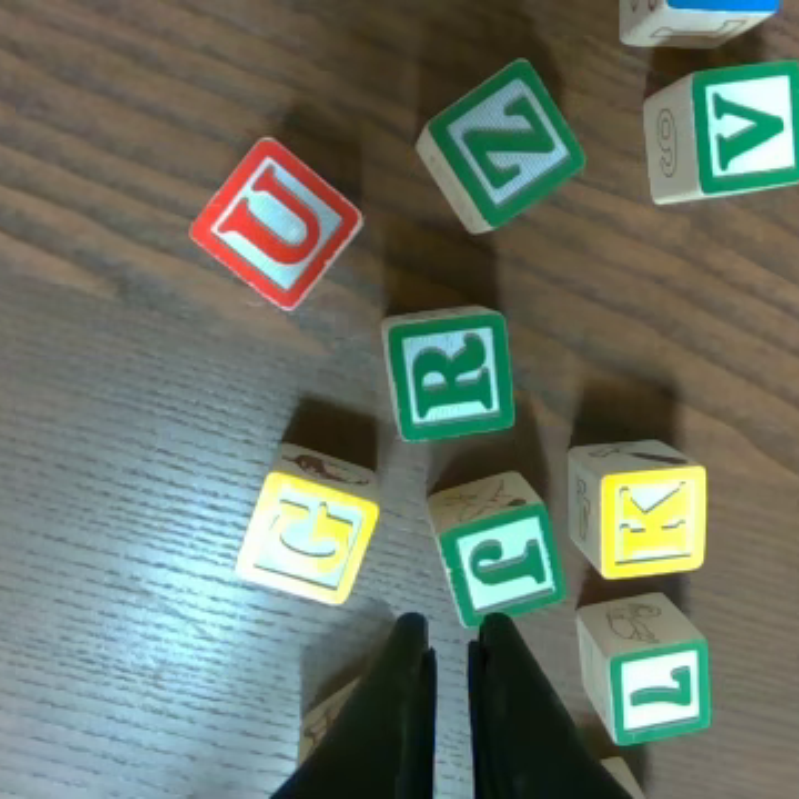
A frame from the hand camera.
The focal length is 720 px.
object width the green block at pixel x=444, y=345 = 3 cm
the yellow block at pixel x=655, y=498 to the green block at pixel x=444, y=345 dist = 7 cm
